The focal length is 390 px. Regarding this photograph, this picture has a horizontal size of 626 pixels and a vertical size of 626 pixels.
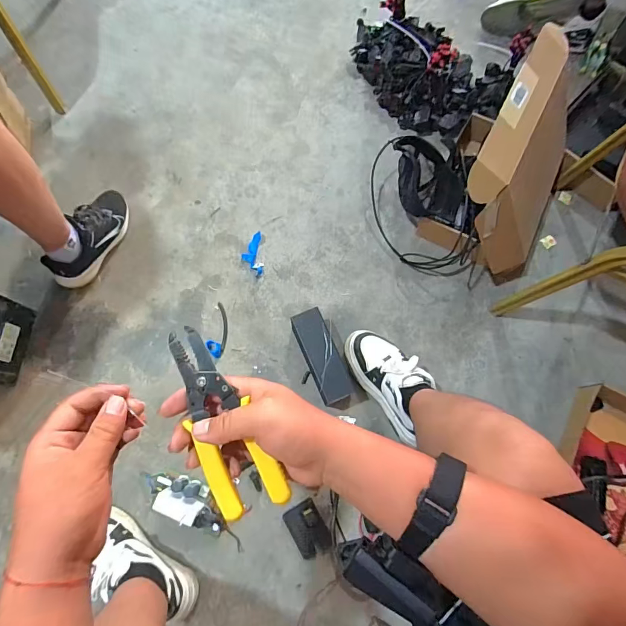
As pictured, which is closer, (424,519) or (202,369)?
(424,519)

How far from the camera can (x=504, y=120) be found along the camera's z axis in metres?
0.736

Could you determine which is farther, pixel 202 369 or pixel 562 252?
pixel 562 252

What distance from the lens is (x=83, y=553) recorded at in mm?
293

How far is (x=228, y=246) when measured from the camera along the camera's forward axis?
3.238ft

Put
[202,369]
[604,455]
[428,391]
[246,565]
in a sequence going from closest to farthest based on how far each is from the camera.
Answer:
[202,369] → [428,391] → [246,565] → [604,455]

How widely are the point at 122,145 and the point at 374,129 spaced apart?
2.331 ft

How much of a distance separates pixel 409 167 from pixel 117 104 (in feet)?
2.770

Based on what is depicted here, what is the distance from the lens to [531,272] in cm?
100.0

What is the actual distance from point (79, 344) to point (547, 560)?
962 millimetres

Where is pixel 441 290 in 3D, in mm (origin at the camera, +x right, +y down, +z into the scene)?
(325, -56, 977)

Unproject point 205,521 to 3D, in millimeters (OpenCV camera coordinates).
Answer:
(-214, 418, 776)

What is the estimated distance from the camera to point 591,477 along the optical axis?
32.63 inches

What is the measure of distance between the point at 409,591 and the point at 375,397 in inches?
22.66

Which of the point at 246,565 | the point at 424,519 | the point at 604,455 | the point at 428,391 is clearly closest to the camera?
the point at 424,519

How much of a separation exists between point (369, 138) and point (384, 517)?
105.0 centimetres

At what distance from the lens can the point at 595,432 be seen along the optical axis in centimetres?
90.9

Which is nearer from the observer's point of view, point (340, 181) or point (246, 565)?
point (246, 565)

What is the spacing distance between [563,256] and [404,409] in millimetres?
619

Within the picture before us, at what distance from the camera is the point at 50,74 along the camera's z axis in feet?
3.680

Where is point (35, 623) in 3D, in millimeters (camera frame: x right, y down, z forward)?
(-188, 210, 262)

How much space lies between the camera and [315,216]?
1026mm

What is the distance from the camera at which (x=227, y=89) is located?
1139 millimetres
